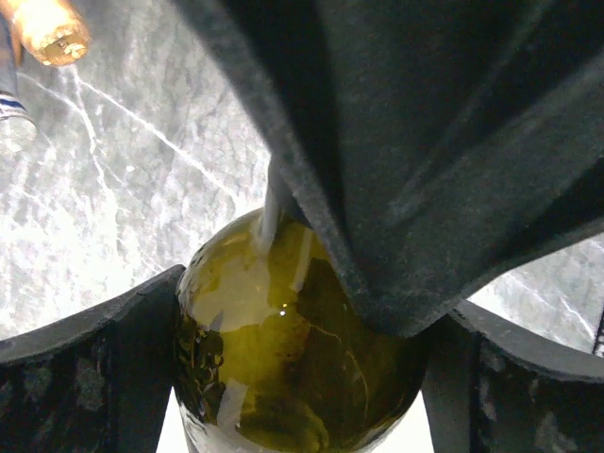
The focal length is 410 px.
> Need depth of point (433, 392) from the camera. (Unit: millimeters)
Close to 115 millimeters.
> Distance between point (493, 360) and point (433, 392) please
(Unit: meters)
~0.044 meters
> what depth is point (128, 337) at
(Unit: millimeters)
Looks like 98 millimeters.
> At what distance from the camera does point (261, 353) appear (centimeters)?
Looks like 9.0 centimeters.
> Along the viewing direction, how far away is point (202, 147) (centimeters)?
30.5 centimeters.
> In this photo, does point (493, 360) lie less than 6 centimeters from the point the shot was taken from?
No.
